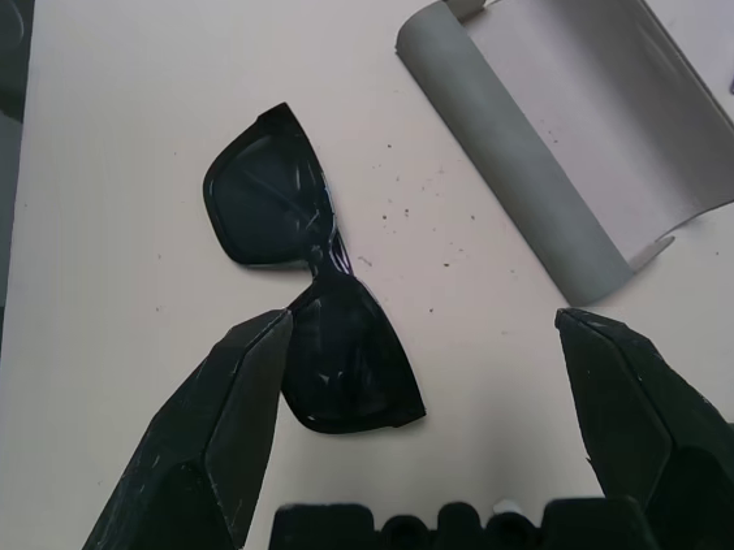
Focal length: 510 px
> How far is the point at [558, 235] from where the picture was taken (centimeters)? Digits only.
23
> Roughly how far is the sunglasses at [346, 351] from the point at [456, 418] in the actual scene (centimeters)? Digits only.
6
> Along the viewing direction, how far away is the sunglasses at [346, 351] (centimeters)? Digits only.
20
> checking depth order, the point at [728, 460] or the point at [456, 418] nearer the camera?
point at [728, 460]
